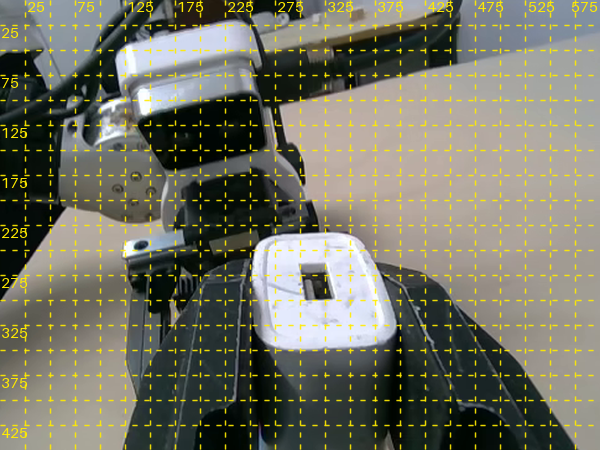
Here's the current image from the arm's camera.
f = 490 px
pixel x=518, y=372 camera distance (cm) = 6
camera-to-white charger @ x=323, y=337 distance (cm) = 7
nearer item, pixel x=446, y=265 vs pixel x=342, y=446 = pixel x=342, y=446
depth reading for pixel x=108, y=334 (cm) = 26
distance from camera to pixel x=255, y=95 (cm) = 17
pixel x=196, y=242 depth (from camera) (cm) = 19
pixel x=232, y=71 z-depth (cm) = 16
